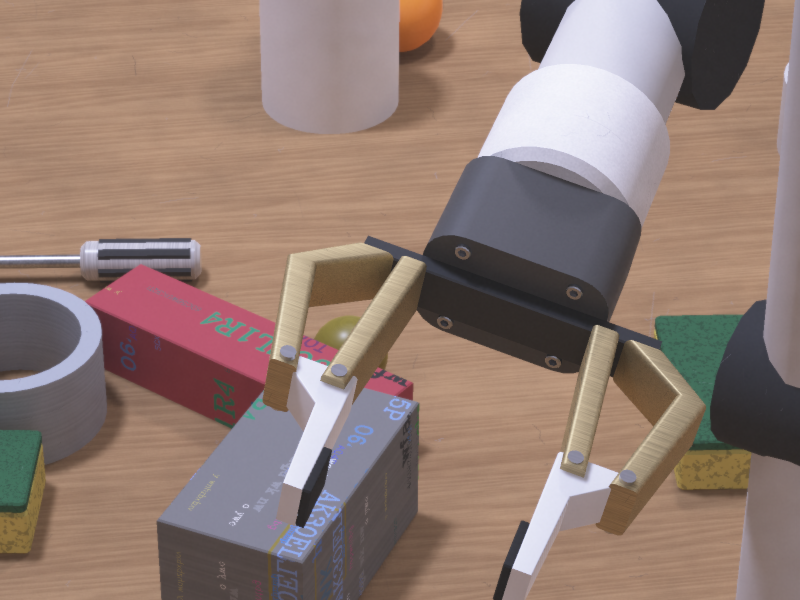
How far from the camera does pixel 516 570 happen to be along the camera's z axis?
64.6 cm

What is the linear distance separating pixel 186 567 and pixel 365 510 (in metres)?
0.087

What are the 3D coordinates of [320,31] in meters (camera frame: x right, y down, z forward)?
(-0.047, -0.158, 1.465)

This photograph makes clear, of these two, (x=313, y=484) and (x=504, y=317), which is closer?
(x=313, y=484)

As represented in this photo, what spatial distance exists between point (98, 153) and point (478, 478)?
1.248ft

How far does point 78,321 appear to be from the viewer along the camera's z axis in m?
1.254

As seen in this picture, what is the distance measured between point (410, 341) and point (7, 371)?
0.698 ft

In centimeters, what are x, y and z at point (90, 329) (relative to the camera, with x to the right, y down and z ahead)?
(-15.5, 1.5, 124.6)

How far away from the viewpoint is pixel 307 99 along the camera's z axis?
1492 millimetres

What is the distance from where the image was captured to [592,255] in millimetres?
714

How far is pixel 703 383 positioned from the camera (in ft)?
4.070

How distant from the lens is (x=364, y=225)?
1419mm

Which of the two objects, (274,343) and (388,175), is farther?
(388,175)

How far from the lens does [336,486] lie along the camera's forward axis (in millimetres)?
1112

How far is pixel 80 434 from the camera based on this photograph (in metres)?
1.239

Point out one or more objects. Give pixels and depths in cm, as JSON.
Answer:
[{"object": "box", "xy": [276, 557], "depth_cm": 107.4}]

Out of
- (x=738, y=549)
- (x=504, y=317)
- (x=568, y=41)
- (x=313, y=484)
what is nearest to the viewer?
(x=313, y=484)

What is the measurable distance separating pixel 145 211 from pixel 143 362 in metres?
0.175
